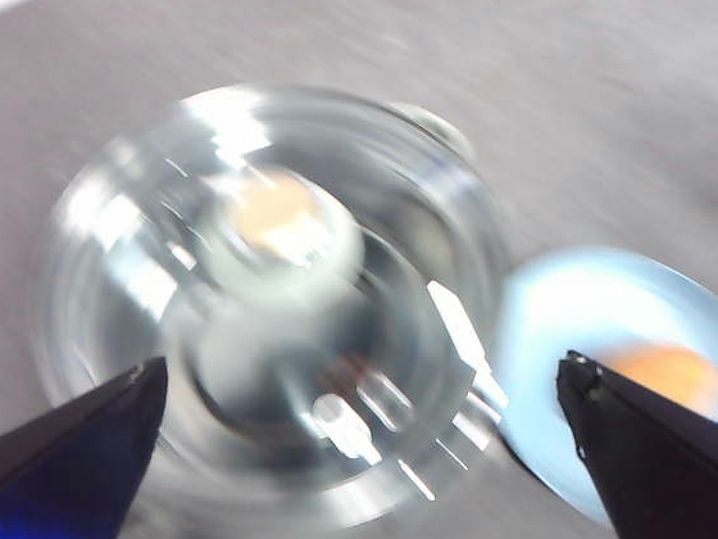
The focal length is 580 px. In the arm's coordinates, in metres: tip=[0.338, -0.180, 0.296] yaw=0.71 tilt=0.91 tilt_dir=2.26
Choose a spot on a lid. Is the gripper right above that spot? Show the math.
Lid: at (268, 294)
Spot straight below the gripper: (359, 492)
Error right in the image ≈ -0.043 m
Error up in the image ≈ 0.078 m
Image right, in the arm's axes = (cos(yaw), sin(yaw)) = (cos(0.71), sin(0.71)) = (0.758, 0.652)
Image up, in the arm's axes = (-sin(yaw), cos(yaw)) = (-0.652, 0.758)
Move = error right × image right + error up × image up = -0.043 × (0.758, 0.652) + 0.078 × (-0.652, 0.758) = (-0.083, 0.031) m
New position = tip + move = (0.338, -0.180) + (-0.083, 0.031) = (0.255, -0.149) m
Distance to move = √((-0.083)² + 0.031²) = 0.089 m
Lined up (within 0.02 m)? 0.089 ≥ 0.02, so no
